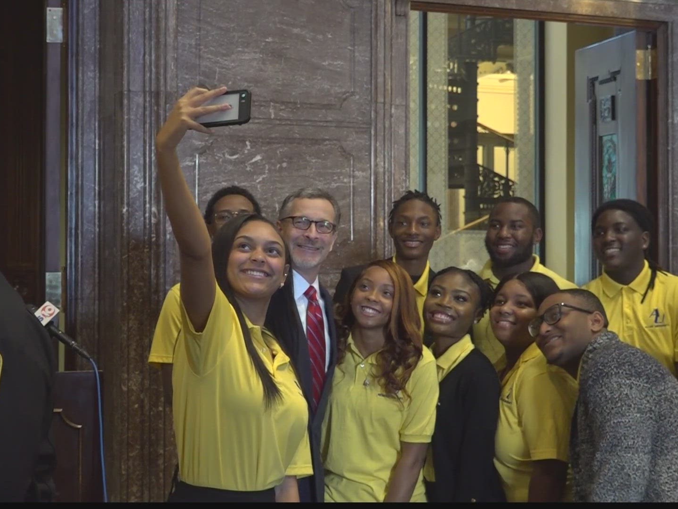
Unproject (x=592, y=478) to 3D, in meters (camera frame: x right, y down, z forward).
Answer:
(0.63, 0.56, 2.55)

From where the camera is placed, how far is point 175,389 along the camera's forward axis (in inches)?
90.6

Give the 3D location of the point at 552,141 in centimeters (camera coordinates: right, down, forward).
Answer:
(173, -92, 829)

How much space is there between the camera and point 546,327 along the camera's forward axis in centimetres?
286

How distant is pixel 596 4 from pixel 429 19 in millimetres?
3250

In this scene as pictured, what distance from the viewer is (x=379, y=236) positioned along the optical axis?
4.39m

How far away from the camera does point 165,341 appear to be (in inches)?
120

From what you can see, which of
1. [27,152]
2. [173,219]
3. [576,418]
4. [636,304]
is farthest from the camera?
[27,152]

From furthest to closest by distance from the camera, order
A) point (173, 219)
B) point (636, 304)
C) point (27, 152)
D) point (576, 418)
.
1. point (27, 152)
2. point (636, 304)
3. point (576, 418)
4. point (173, 219)

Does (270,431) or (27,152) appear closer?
(270,431)

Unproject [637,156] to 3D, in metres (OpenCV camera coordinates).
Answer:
(1.55, -0.51, 5.30)

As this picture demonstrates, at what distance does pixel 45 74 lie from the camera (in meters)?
4.26

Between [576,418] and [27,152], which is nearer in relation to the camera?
[576,418]

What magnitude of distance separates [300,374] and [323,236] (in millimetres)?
517

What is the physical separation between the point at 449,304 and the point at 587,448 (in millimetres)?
677

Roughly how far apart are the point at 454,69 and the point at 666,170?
3406 millimetres

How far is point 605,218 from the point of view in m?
3.83

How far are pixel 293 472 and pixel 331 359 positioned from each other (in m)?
0.47

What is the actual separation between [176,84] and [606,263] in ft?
6.00

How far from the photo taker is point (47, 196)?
423 centimetres

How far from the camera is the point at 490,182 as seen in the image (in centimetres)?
833

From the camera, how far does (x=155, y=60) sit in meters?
4.08
